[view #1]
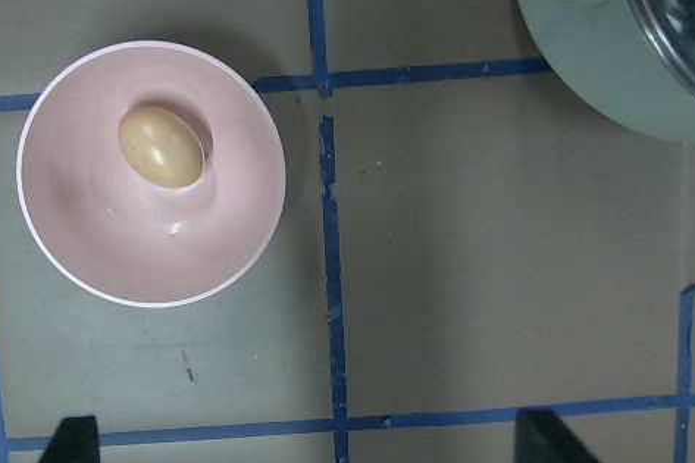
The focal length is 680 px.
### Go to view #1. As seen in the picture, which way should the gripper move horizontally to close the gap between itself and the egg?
Left.

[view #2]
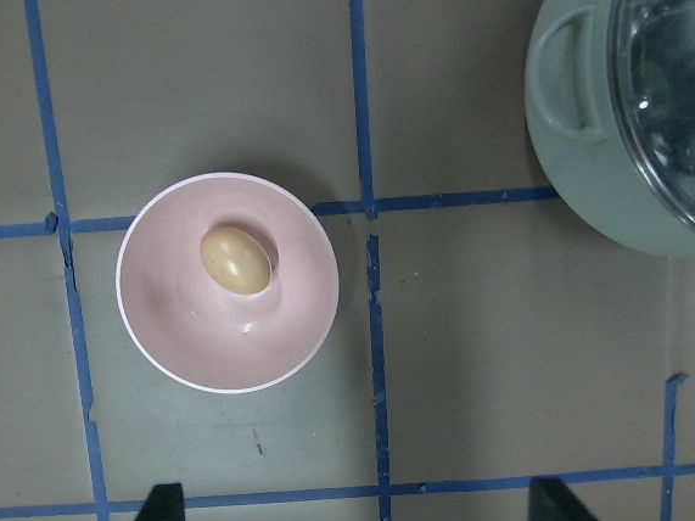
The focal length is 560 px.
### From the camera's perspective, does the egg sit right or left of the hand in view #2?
Left.

